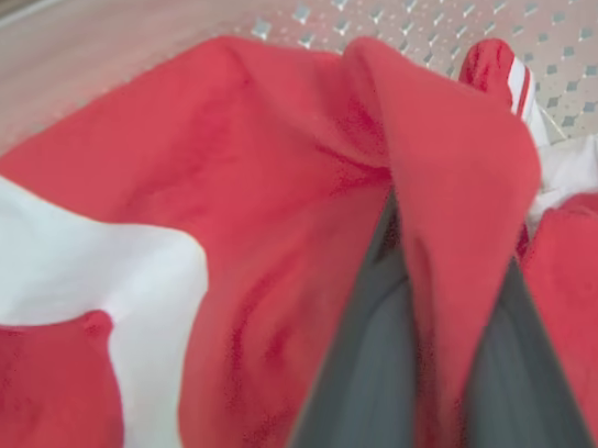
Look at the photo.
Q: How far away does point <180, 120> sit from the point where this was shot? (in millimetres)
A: 163 millimetres
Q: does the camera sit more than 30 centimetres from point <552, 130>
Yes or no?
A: no
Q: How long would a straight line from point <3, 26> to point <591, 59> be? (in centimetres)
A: 17.1 centimetres
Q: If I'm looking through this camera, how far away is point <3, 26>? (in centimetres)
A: 12.7 centimetres
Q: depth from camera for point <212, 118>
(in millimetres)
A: 164 millimetres
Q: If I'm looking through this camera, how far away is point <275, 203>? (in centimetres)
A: 16.7 centimetres
